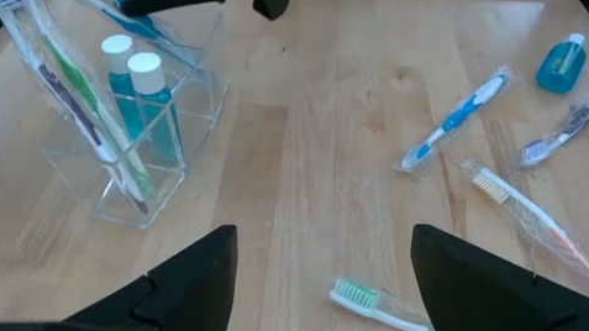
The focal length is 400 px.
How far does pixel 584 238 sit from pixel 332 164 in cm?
20.0

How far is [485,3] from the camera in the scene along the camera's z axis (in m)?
0.52

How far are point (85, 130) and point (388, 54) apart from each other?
32.1 cm

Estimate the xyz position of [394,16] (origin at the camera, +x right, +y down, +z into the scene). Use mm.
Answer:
(123, -183, 495)

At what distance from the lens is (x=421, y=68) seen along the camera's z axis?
0.43 metres

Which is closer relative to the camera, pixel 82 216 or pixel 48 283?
pixel 48 283

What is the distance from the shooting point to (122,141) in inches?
11.13

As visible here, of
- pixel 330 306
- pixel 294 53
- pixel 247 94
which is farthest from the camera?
pixel 294 53

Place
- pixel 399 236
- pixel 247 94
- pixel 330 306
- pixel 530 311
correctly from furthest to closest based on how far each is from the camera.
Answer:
pixel 247 94
pixel 399 236
pixel 330 306
pixel 530 311

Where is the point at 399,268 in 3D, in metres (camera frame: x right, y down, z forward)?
(0.074, 0.073, 0.284)

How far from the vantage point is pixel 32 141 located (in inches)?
13.68

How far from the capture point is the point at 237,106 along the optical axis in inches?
15.14

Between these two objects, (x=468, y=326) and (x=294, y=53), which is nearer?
(x=468, y=326)

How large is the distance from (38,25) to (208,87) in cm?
18.8

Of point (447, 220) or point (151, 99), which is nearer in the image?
point (151, 99)

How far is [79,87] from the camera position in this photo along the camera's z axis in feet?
0.83

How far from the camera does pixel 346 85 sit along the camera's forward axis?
410 millimetres

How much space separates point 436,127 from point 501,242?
0.12 metres

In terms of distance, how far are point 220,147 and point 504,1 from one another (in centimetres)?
43.2

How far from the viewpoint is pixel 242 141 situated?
0.36 meters

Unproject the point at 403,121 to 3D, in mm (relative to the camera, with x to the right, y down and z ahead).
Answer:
(102, -41, 379)

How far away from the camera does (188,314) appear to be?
0.227ft

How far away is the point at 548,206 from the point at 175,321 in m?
0.34
